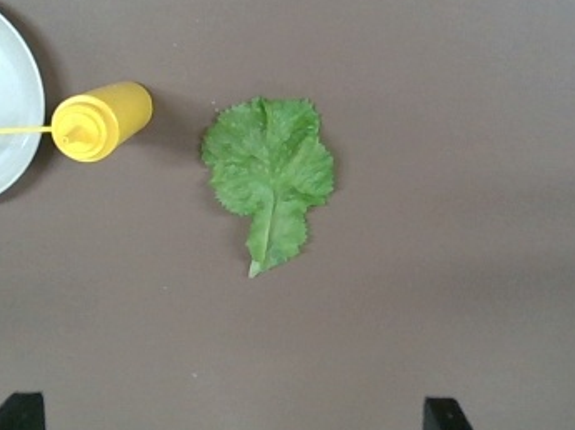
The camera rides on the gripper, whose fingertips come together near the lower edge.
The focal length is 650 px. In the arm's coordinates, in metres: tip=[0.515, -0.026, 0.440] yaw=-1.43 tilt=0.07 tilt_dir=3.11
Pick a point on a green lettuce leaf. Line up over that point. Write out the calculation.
Green lettuce leaf: pixel (270, 162)
Where the gripper would land: (271, 155)
Gap right in the image ≈ -0.001 m
Gap up in the image ≈ -0.006 m
Image right, in the arm's axes = (cos(yaw), sin(yaw)) = (cos(-1.43), sin(-1.43)) = (0.140, -0.990)
Image up, in the arm's axes = (-sin(yaw), cos(yaw)) = (0.990, 0.140)
Move = gap right × image right + gap up × image up = -0.001 × (0.140, -0.990) + (-0.006) × (0.990, 0.140) = (-0.006, 0.000) m
New position = tip + move = (0.515, -0.026) + (-0.006, 0.000) = (0.509, -0.026) m
Distance to move = √((-0.006)² + 0.000²) = 0.006 m
Lined up before moving (within 0.02 m)? 0.006 < 0.02, so yes
